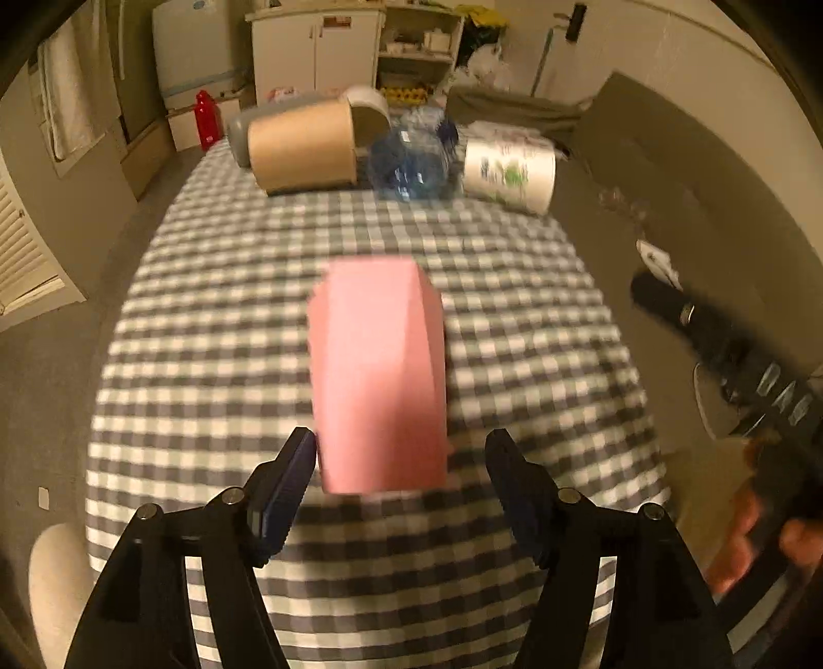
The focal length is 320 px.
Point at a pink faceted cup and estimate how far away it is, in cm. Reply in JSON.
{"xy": [379, 376], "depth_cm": 12.3}
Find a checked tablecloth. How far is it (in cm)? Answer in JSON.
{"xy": [216, 319], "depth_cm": 18.1}
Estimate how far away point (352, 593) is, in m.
0.114
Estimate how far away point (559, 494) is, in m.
0.073
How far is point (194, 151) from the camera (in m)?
1.267
